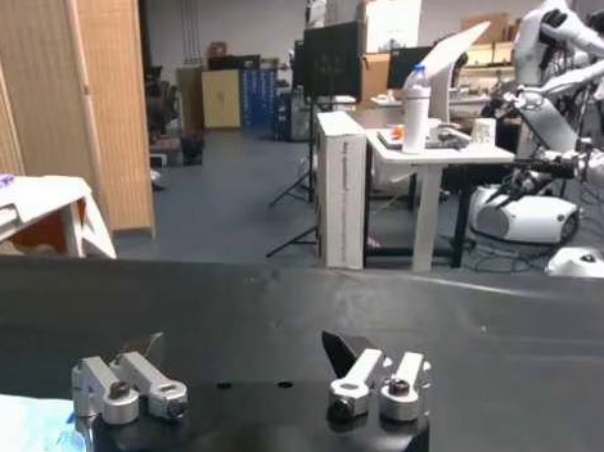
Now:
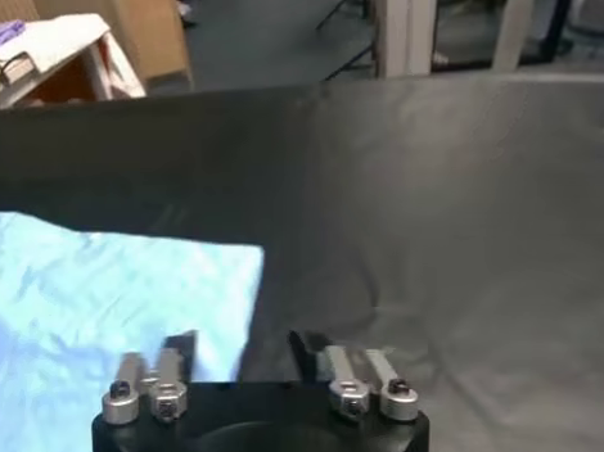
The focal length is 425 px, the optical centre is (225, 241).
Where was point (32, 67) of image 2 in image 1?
[16, 217]
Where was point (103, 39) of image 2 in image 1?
[83, 199]
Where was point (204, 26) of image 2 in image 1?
[172, 191]
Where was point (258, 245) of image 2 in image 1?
hidden
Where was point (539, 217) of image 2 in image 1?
[440, 396]
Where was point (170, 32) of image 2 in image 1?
[140, 194]
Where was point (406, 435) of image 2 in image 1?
on the gripper
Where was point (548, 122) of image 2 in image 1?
[444, 317]
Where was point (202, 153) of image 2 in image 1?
[168, 316]
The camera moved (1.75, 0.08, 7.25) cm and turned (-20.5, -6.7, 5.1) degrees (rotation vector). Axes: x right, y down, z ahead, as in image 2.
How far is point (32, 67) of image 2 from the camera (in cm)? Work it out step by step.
In image 1: (16, 217)
Lens distortion: small
Corrected for the turn = (16, 217) rotated by (20.5, 6.7, -5.1) degrees = (53, 78)
Parallax in x = 53 - 32 = 21 px
Pixels from centre = 53 - 225 = -172 px
Depth = (focal length * move right - pixels from centre * move ahead) / parallax = (425 * 1.75 - (-172) * 7.25) / 21 = (743.75 - (-1247)) / 21 = 1990.75 / 21 = 94.8 cm
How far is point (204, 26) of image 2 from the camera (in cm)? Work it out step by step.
In image 1: (172, 191)
Lens distortion: small
Corrected for the turn = (172, 191) rotated by (20.5, 6.7, -5.1) degrees = (207, 27)
Parallax in x = 207 - 204 = 3 px, too small to triangulate
Depth ≈ 369.0 cm
